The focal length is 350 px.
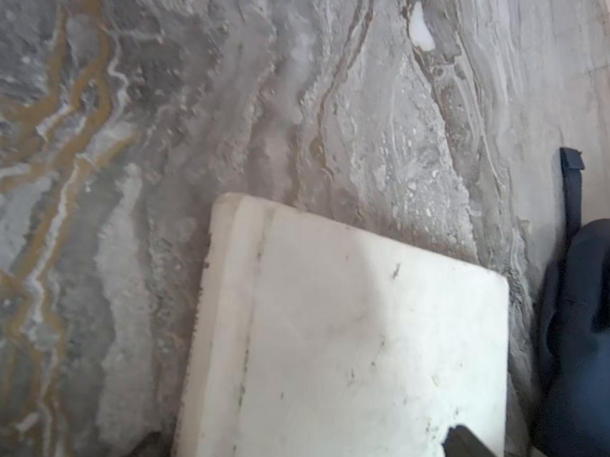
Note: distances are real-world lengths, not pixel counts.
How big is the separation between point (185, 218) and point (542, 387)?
24.4 centimetres

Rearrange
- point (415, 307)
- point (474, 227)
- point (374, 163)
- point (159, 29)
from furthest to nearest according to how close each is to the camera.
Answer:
point (474, 227)
point (374, 163)
point (415, 307)
point (159, 29)

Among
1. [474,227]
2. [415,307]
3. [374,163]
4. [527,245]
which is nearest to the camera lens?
[415,307]

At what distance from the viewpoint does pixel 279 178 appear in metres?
0.12

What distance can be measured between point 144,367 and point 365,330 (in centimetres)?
6.4

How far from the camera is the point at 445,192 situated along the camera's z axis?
7.10 inches

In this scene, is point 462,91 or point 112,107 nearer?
point 112,107

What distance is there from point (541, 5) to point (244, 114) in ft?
0.88

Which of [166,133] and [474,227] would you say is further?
[474,227]

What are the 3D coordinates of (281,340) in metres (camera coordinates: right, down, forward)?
(-0.006, 0.028, 0.093)

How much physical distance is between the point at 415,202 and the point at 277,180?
0.246 feet

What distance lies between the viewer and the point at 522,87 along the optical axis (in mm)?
238

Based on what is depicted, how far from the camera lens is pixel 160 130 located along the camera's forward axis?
101 mm

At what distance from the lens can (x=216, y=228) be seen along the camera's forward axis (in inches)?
3.77

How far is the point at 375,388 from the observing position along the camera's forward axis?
11.0 centimetres

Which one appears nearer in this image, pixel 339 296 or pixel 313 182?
pixel 339 296

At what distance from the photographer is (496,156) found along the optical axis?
0.698 feet

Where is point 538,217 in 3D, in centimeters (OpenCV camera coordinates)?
(16.0, -0.7, 24.2)

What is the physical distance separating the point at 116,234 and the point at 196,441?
5.2 cm

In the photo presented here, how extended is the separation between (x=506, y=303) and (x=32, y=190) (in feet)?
0.59

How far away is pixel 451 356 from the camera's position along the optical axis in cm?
13.4

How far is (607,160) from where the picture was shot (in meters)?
0.34

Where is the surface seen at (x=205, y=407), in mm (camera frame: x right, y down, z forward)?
(-24, 39, 82)
